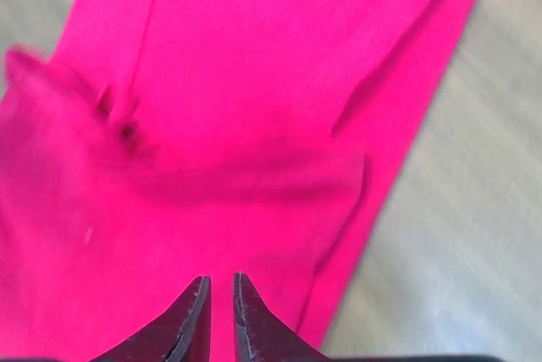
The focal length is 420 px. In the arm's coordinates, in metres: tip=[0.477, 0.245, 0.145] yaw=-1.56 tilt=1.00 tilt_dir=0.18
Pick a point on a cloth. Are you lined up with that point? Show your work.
Cloth: pixel (194, 135)
Spot straight below the gripper: (273, 277)
Error right in the picture ≈ -0.047 m
Error up in the picture ≈ 0.090 m
Picture right, in the arm's axes = (cos(yaw), sin(yaw)) = (cos(-1.56), sin(-1.56)) = (0.011, -1.000)
Picture up, in the arm's axes = (-sin(yaw), cos(yaw)) = (1.000, 0.011)
Move = error right × picture right + error up × picture up = -0.047 × (0.011, -1.000) + 0.090 × (1.000, 0.011) = (0.089, 0.048) m
New position = tip + move = (0.477, 0.245) + (0.089, 0.048) = (0.566, 0.293) m
Distance to move = √(0.089² + 0.048²) = 0.101 m
Lined up (within 0.02 m)? 0.101 ≥ 0.02, so no
